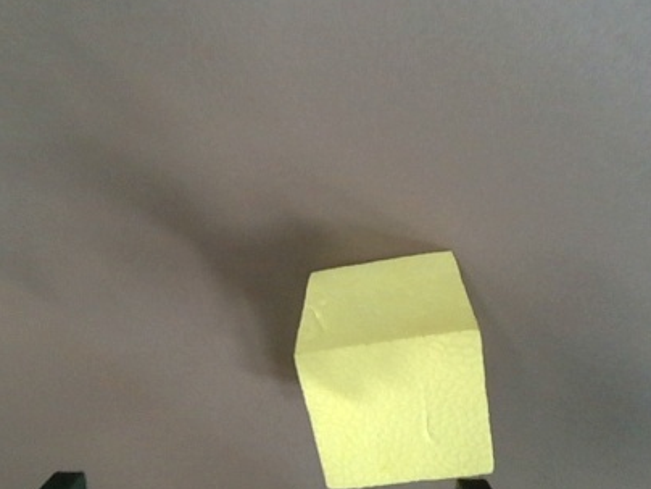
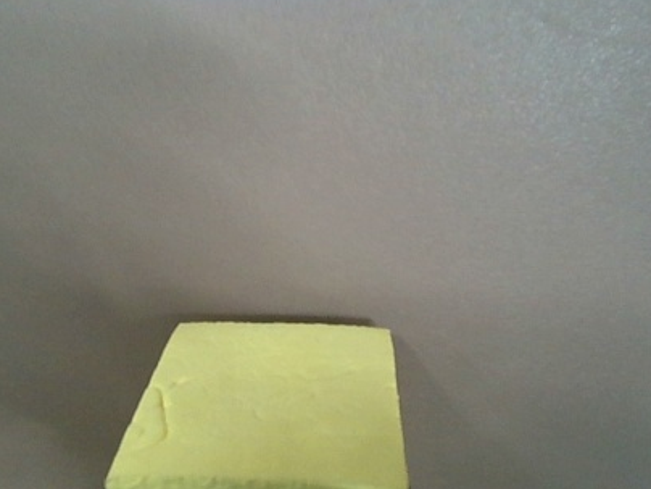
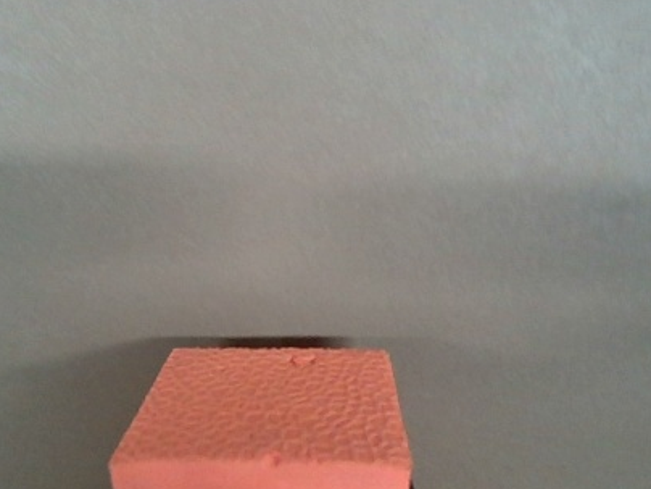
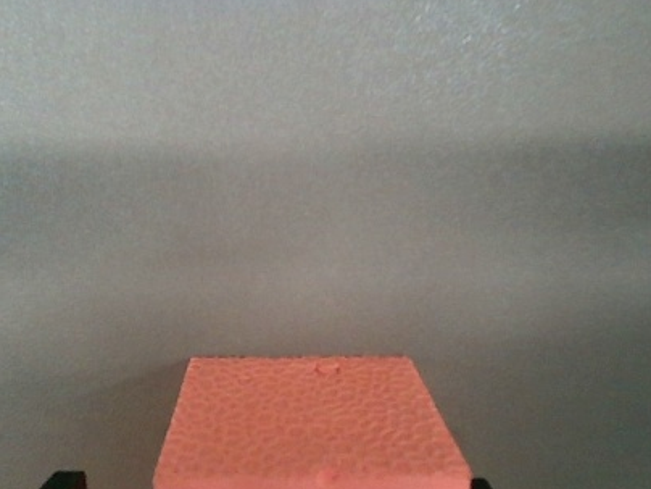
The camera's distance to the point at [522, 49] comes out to 6.1 inches.
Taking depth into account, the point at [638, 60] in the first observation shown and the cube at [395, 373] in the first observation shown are 5.4 inches apart.
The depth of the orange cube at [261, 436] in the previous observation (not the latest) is 4.8 inches.
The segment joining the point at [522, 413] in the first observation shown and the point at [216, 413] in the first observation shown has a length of 5.5 inches.
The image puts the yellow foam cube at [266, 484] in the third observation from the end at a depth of 4.4 inches.
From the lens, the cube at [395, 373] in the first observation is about 7.7 inches away.
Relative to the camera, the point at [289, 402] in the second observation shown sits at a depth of 5.2 inches.
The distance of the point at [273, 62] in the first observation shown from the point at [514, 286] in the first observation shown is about 5.1 inches.
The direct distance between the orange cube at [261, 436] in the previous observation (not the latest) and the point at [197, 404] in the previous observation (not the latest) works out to 0.8 inches.
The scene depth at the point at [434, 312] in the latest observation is 6.7 inches.
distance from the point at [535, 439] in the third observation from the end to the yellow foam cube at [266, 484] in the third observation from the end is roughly 4.3 inches
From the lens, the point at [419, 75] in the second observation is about 6.3 inches away.
